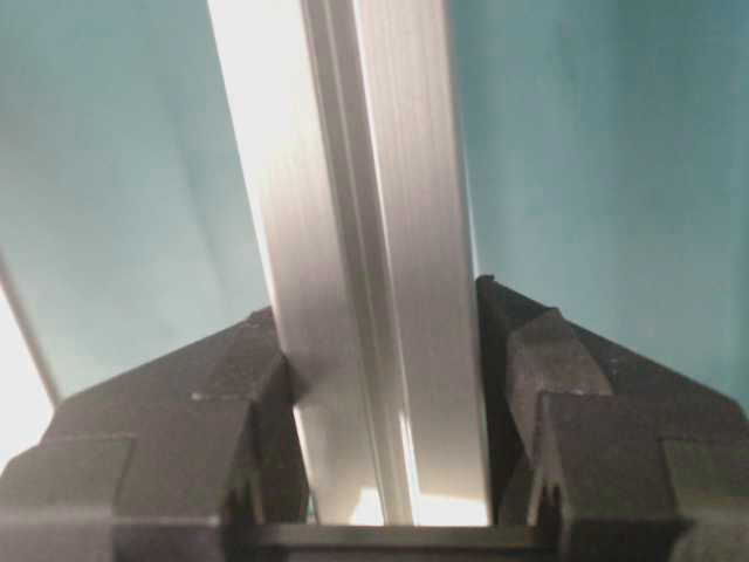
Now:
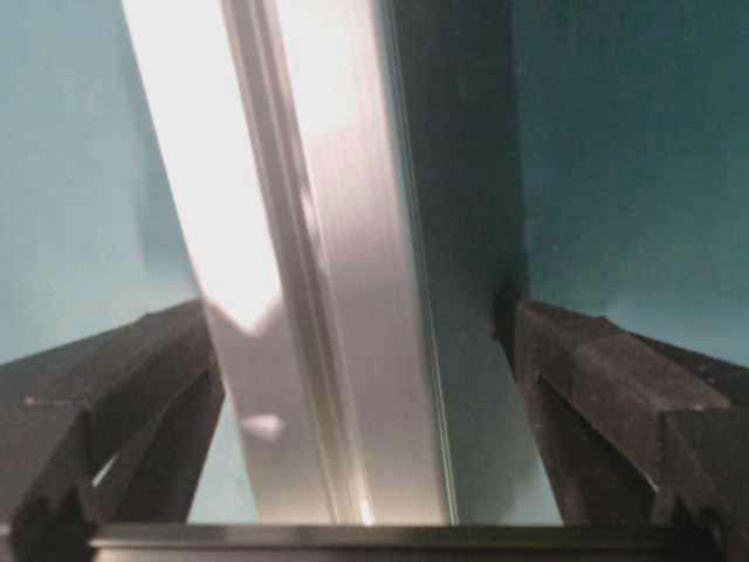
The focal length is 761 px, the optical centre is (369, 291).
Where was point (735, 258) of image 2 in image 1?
[639, 56]
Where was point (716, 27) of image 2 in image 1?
out of view
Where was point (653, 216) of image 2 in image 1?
[601, 37]
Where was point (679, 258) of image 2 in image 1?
[614, 56]
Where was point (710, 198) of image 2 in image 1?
[626, 28]
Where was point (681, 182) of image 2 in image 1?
[613, 21]
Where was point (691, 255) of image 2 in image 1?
[619, 55]
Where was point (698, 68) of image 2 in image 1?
out of view
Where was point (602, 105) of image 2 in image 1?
out of view
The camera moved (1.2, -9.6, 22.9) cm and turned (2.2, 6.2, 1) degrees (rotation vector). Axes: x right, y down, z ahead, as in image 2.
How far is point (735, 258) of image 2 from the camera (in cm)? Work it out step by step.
Match in image 1: (639, 56)
Lens distortion: small
Without the rotation = (639, 56) rotated by (-2.2, -6.2, -1) degrees = (543, 91)
Shift in x = 543 - 735 = -192 px
Pixels from centre = 543 - 369 = 174 px
Depth = (focal length * move right - pixels from centre * move ahead) / shift = (761 * 1.2 - 174 * 22.9) / (-192) = (913.2 - 3984.6) / (-192) = -3071.4 / (-192) = 16.0 cm
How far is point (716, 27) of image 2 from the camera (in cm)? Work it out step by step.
Match in image 1: out of view, so can't triangulate
Estimated depth: about 14.2 cm
